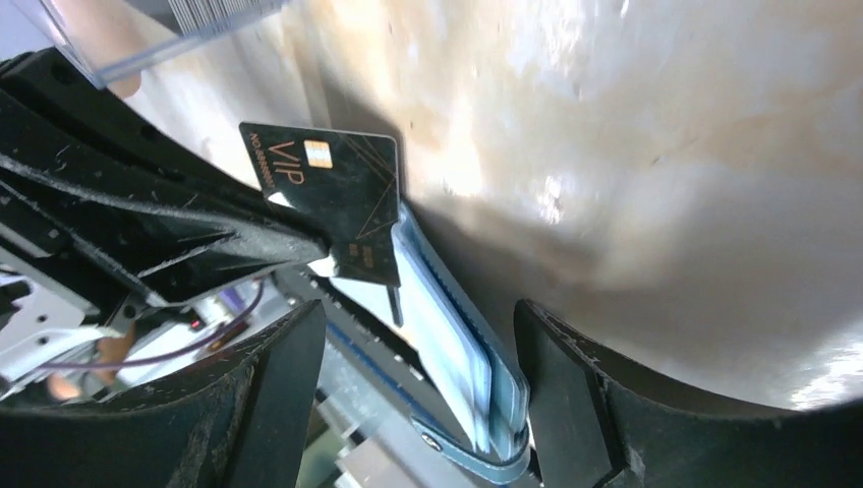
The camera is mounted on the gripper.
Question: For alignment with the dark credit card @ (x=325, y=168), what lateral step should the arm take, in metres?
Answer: left 0.034 metres

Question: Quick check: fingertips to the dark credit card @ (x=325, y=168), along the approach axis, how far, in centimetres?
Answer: 4.2 centimetres

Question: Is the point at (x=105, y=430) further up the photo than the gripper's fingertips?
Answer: no

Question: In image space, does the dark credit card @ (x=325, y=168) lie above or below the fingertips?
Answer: above

